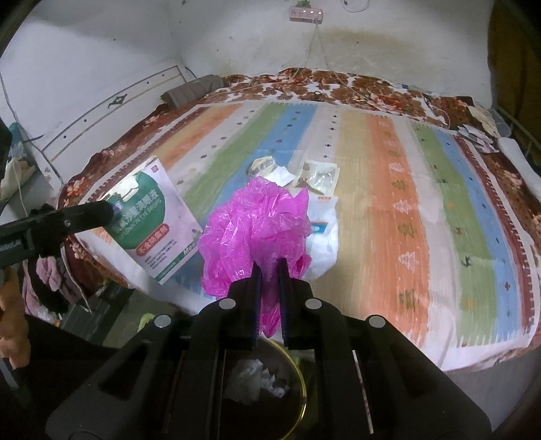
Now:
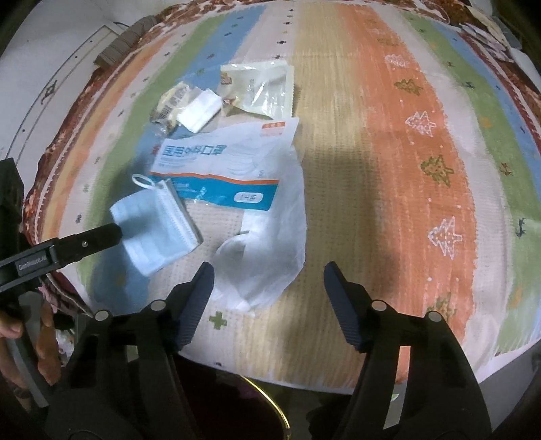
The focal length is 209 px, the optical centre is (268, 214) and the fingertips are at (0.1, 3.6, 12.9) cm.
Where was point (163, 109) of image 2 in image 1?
[255, 169]
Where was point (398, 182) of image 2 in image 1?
[384, 234]
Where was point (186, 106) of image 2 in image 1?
[270, 173]
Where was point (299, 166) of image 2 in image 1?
[336, 220]
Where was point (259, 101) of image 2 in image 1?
[319, 183]
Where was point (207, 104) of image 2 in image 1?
[283, 176]
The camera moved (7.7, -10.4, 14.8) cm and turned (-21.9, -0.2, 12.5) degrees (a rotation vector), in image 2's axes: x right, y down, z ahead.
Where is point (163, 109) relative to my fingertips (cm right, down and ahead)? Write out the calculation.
In image 1: (255, 169)
Lens distortion: too large to triangulate
Estimated depth ≈ 23.2 cm
Right of the camera ≈ -14.2 cm
Down from the camera ≈ -14.2 cm
From the fingertips = (right, down, depth) - fingertips = (-14.2, -14.2, 23.2) - (0.1, 3.6, 12.9) = (-14.3, -17.8, 10.3) cm
Between the fingers? no
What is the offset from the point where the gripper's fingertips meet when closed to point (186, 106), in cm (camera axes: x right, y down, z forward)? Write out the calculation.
In image 1: (270, 173)
Lens distortion: too large to triangulate
Estimated depth ≈ 23.8 cm
Right of the camera ≈ -11.0 cm
Down from the camera ≈ -14.4 cm
From the fingertips = (right, down, depth) - fingertips = (-11.0, -14.4, 23.8) - (0.1, 3.6, 12.9) = (-11.1, -18.0, 10.9) cm
Between the fingers? no
